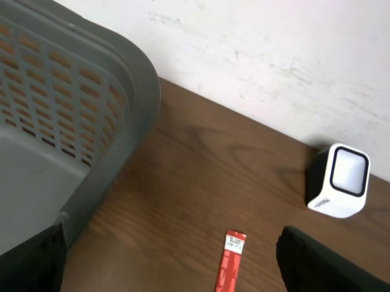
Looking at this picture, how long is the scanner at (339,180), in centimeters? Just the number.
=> 14.2
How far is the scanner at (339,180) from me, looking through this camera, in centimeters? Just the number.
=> 48.2
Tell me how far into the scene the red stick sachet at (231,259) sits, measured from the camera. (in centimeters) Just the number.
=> 43.5
